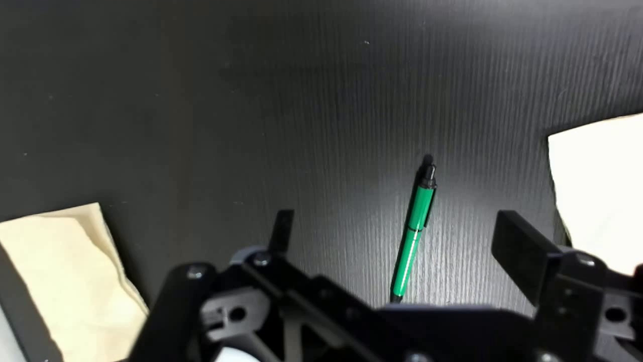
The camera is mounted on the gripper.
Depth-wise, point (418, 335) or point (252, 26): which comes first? Point (418, 335) is closest.
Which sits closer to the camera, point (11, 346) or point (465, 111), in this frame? It looks like point (465, 111) is nearer.
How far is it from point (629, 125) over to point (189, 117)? Just about 30.7 centimetres.
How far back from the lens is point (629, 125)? It's 24.9 centimetres away.
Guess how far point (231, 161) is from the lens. It's about 28.6 centimetres away.
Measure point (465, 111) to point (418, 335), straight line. Somewhere around 20.9 centimetres.
